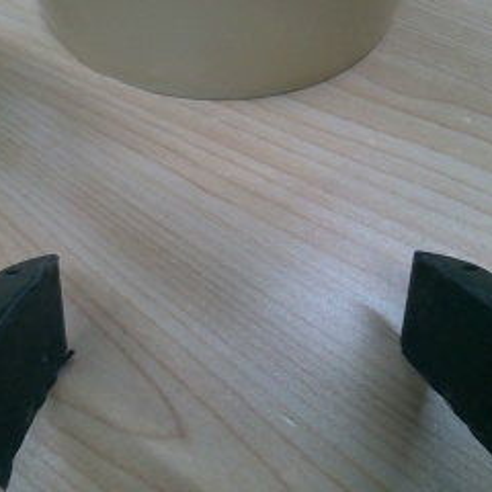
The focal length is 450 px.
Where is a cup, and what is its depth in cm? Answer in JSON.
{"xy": [189, 48], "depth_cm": 12.5}
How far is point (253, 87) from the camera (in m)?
0.136
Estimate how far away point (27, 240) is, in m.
0.115
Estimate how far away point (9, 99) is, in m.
0.140
